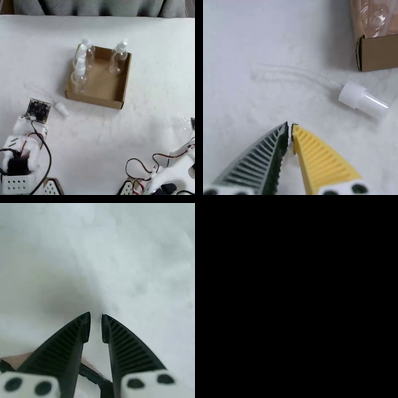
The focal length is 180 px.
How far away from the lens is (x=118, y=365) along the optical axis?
89 mm

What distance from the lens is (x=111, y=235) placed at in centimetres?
12.3

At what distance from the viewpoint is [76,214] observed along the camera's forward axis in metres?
0.119

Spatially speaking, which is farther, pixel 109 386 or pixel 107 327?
pixel 109 386

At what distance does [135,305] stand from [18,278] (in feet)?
0.296

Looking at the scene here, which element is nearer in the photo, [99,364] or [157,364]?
[157,364]

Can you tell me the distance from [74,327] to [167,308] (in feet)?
0.242

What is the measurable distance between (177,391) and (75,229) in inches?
4.28

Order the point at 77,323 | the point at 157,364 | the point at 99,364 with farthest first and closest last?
the point at 99,364, the point at 77,323, the point at 157,364

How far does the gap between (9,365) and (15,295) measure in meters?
0.069

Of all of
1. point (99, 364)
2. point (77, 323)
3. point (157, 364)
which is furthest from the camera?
point (99, 364)

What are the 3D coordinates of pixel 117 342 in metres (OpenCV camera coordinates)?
(0.011, 0.024, 0.104)

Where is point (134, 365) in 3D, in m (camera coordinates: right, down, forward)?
(0.018, 0.031, 0.087)

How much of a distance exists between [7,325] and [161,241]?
13.7 centimetres

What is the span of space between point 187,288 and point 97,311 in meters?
0.070

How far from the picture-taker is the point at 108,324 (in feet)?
0.394

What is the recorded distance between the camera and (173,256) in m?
0.124

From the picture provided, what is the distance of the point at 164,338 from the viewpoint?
15.0 centimetres

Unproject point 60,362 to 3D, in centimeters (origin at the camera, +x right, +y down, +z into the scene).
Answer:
(-1.8, 3.0, 9.1)

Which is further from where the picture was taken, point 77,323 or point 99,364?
point 99,364

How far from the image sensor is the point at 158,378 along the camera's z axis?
0.252ft

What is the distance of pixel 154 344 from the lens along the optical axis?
0.153 m

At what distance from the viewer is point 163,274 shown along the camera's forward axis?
13.0 cm
